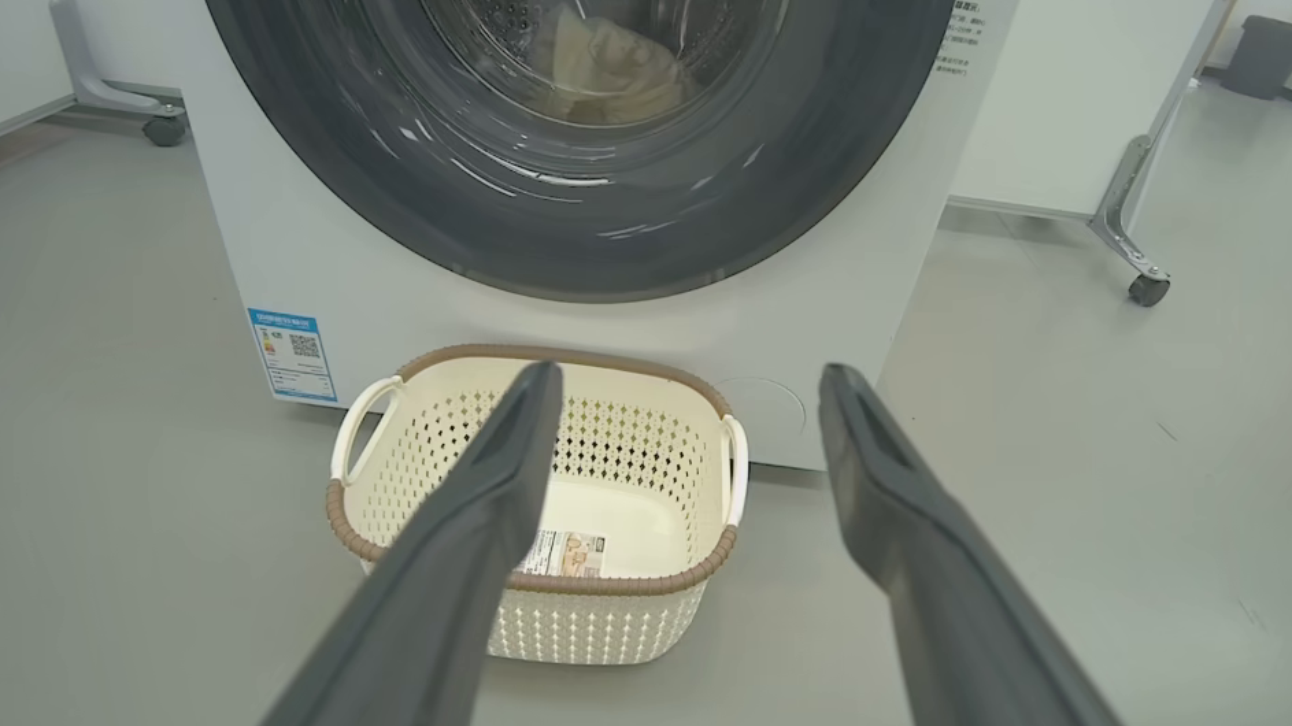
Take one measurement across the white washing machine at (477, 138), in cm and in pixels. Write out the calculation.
True size ~ 57.2 cm
Edges: (195, 138), (967, 138)
Apparent size = 967 - 195 = 772 px
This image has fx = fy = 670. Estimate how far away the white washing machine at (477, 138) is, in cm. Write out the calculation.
Depth = focal length * true size / apparent size = 670 * 57.2 / 772 = 49.6 cm
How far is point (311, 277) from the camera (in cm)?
56.8
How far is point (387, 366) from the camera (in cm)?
61.9
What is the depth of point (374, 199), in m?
0.485
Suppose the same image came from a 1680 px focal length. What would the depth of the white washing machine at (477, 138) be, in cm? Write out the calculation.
Depth = focal length * true size / apparent size = 1680 * 57.2 / 772 = 124.5 cm
